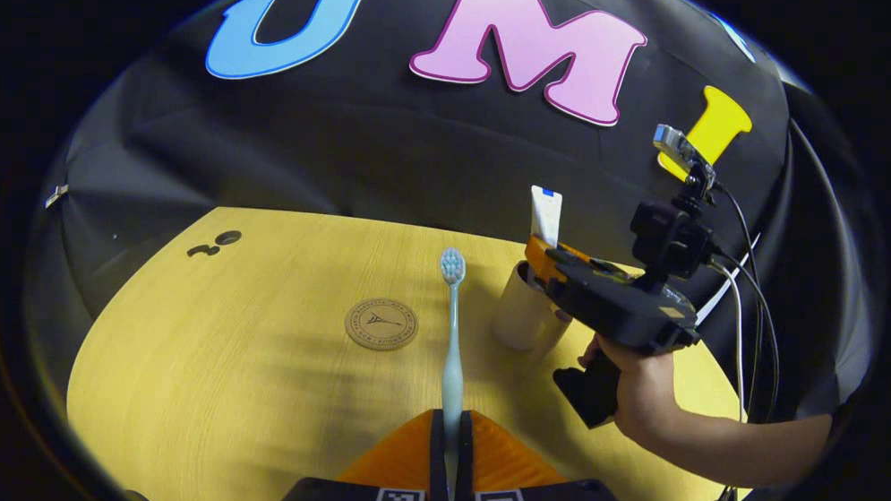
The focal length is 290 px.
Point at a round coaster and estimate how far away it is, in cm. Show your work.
Location: (381, 323)
Edges: (345, 324), (417, 324)
Size in the image = 417 - 345 = 72 px
Real size: about 9.0 cm
Depth = focal length * real size / size in the image = 290 * 9.0 / 72 = 36.2 cm
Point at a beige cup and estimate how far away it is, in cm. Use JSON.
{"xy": [519, 309], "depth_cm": 31.9}
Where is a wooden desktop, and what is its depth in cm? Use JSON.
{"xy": [242, 381], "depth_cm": 21.8}
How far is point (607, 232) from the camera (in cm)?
57.2
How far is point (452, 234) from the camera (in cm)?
57.9
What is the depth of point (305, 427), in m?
0.206
